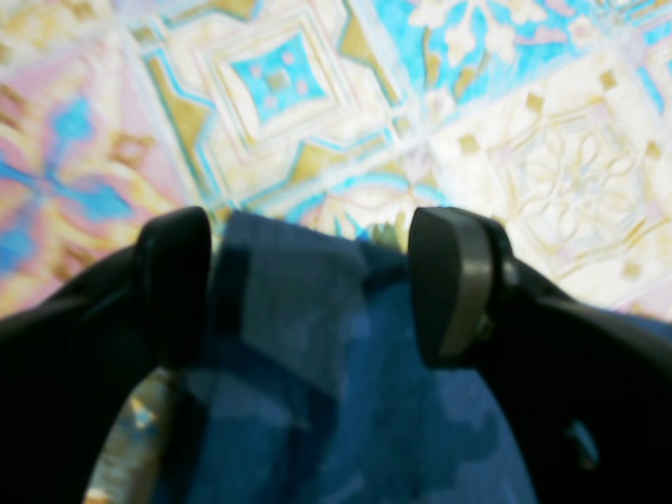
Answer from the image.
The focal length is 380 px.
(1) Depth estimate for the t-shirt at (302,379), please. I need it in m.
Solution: 0.116 m
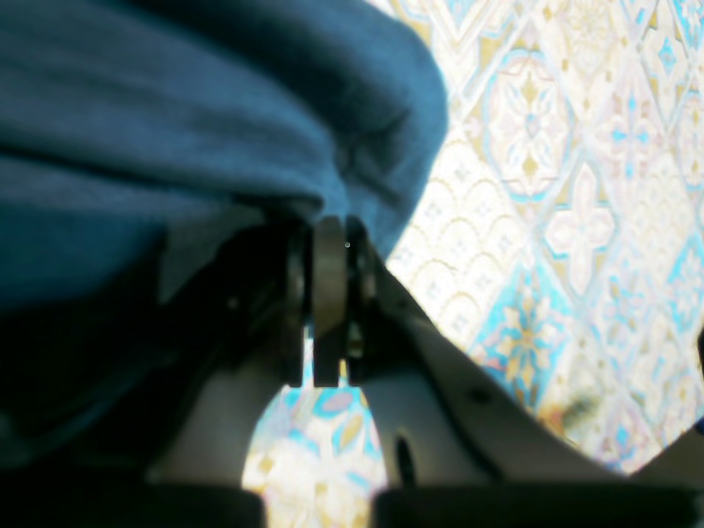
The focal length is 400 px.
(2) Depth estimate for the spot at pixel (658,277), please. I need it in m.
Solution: 0.356 m
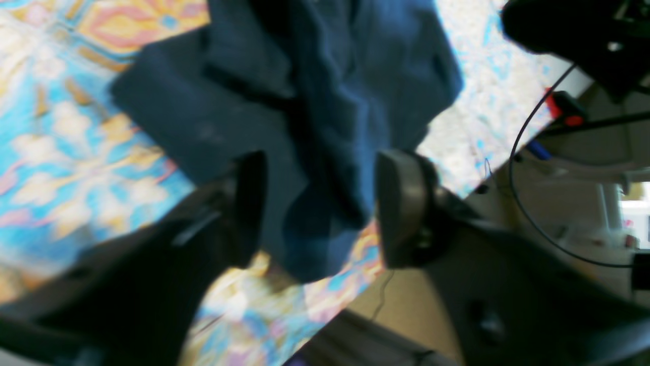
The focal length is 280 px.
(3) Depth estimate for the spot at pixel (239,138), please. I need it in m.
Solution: 0.172 m
